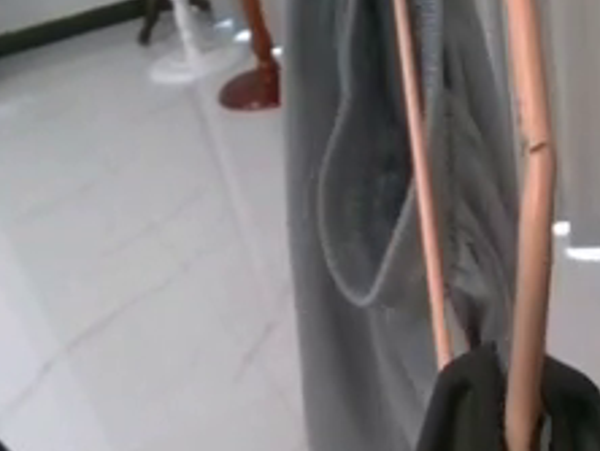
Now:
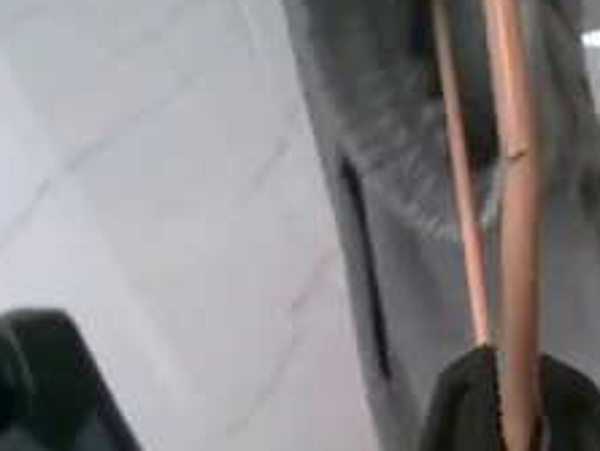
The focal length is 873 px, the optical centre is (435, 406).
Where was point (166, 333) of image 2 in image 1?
out of view
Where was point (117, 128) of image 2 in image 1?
[118, 311]
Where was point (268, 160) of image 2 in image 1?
[259, 339]
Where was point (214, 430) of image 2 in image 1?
out of view
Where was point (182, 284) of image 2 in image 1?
out of view
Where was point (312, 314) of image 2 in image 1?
out of view
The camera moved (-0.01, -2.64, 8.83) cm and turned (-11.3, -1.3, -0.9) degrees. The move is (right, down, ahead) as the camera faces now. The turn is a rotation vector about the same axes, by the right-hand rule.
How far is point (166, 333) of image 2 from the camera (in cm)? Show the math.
Same point in image 1: out of view, so can't triangulate
Depth by eye ~ 157.9 cm
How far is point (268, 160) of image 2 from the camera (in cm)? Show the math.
Same point in image 1: (259, 339)
Lens distortion: small
With the camera's turn undone = (259, 339) rotated by (11.3, 1.3, 0.9) degrees = (276, 159)
Shift in x = 276 - 268 = 8 px, too small to triangulate
Depth by eye ~ 185.1 cm
